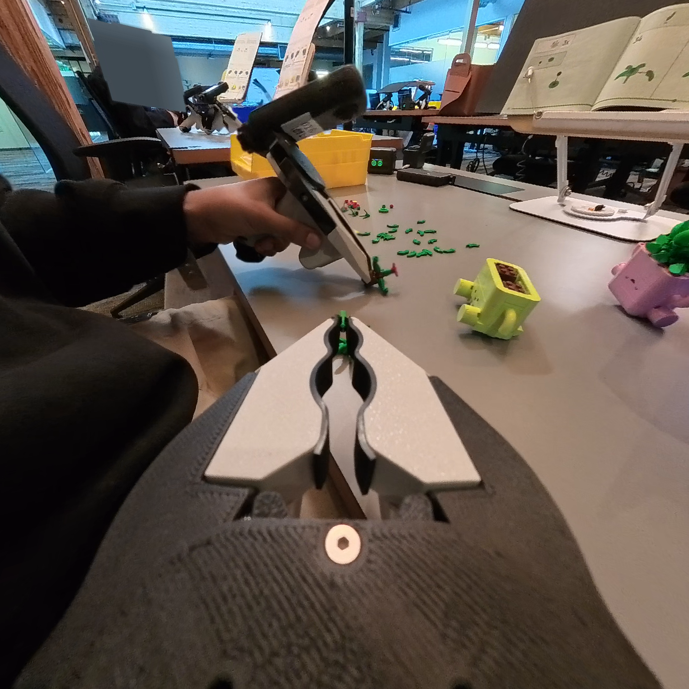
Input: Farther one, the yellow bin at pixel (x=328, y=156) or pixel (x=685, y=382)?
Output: Farther: the yellow bin at pixel (x=328, y=156)
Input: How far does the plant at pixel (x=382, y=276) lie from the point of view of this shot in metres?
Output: The camera is 0.306 metres from the plant at pixel (x=382, y=276).
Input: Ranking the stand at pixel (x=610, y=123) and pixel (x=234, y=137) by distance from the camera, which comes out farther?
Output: Pixel (x=234, y=137) is further away.
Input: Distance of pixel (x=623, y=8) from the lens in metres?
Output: Somewhere near 0.379 metres.
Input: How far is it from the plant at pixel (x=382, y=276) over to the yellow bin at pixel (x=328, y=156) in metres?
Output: I'd say 0.487 metres.
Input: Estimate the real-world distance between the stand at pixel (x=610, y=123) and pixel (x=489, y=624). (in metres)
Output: Straight line: 0.578 metres.
